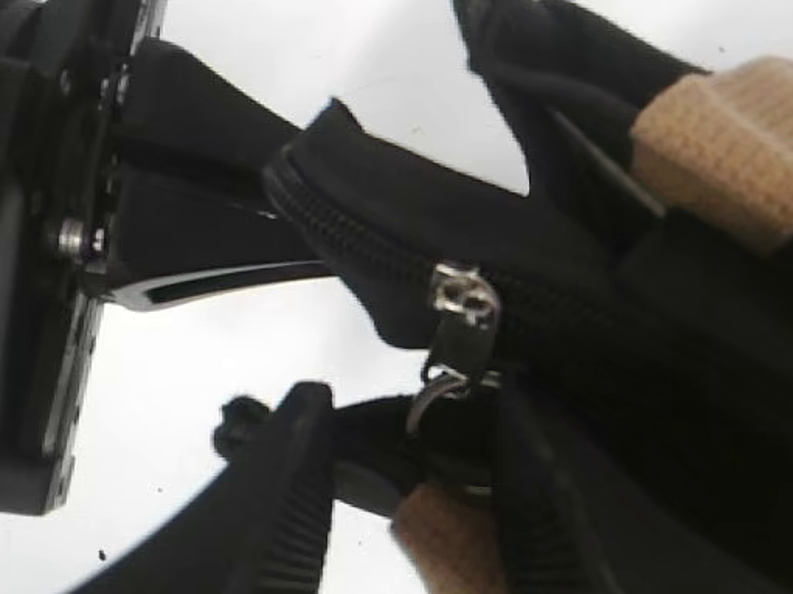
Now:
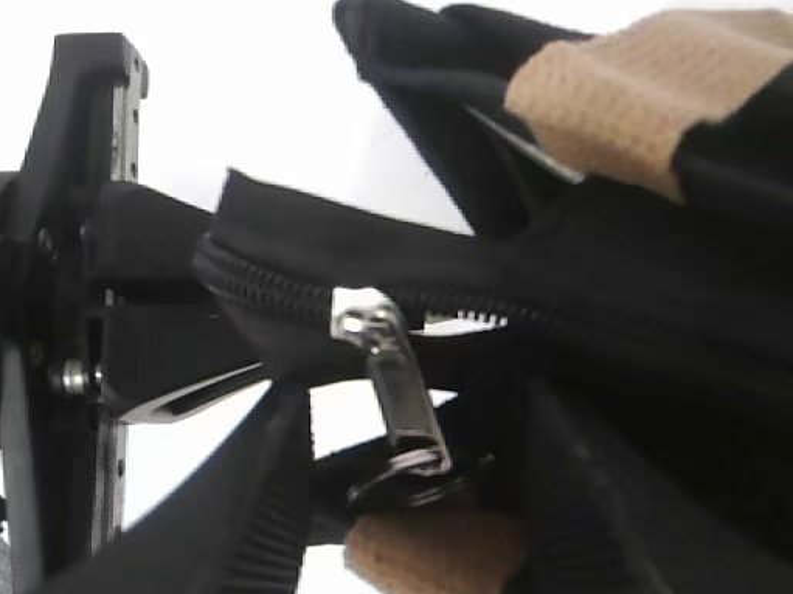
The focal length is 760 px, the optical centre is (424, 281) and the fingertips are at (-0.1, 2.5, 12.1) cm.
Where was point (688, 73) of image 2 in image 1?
out of view
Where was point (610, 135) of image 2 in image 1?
[743, 188]
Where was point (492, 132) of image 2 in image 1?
[572, 138]
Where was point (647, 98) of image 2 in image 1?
[785, 159]
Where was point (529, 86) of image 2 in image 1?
[665, 117]
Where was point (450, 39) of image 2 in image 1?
[550, 37]
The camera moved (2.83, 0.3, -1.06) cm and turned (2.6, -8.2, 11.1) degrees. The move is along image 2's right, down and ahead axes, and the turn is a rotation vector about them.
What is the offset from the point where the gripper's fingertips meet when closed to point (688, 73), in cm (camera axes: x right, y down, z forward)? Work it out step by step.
Match in image 1: out of view, so can't triangulate
Estimated depth: about 12.6 cm
Right of the camera = (x - centre x) * depth / focal length = (688 - 424) * 12.6 / 760 = 4.4 cm
Down from the camera = (y - centre y) * depth / focal length = (73 - 281) * 12.6 / 760 = -3.4 cm
From the fingertips = (right, down, depth) - fingertips = (4.4, -3.4, 12.6) - (-0.1, 2.5, 12.1) = (4.5, -5.9, 0.5) cm
Would the fingertips close on that exact spot? no
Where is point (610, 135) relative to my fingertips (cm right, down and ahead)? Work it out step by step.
Match in image 1: (743, 188)
Lens distortion: small
With the camera's turn undone = (743, 188) rotated by (-2.6, 8.2, -11.1) degrees = (854, 143)
Parallax in x = 854 - 610 = 244 px
Pixels from centre = 854 - 424 = 430 px
Depth = (focal length * move right - pixels from centre * move ahead) / parallax = (760 * 2.83 - 430 * (-1.06)) / 244 = (2150.8 - (-455.8)) / 244 = 2606.6 / 244 = 10.7 cm
Right of the camera = (x - centre x) * depth / focal length = (610 - 424) * 10.7 / 760 = 2.6 cm
Down from the camera = (y - centre y) * depth / focal length = (135 - 281) * 10.7 / 760 = -2.1 cm
From the fingertips = (right, down, depth) - fingertips = (2.6, -2.1, 10.7) - (-0.1, 2.5, 12.1) = (2.7, -4.6, -1.4) cm
Would the fingertips close on that exact spot? no
